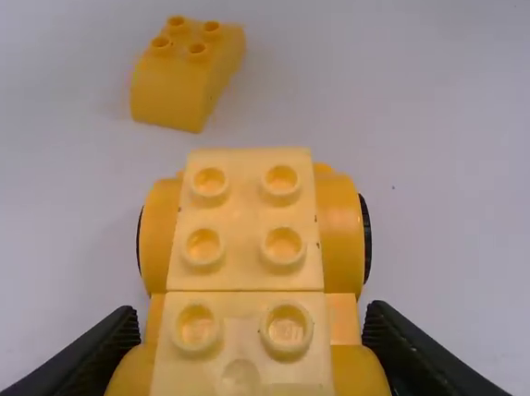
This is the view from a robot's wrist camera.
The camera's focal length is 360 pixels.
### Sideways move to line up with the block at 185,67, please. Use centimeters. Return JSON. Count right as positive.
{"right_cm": -2.6}

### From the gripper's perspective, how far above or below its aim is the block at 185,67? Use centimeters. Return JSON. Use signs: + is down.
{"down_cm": -5.5}

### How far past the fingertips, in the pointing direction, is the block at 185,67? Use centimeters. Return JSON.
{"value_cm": 8.1}

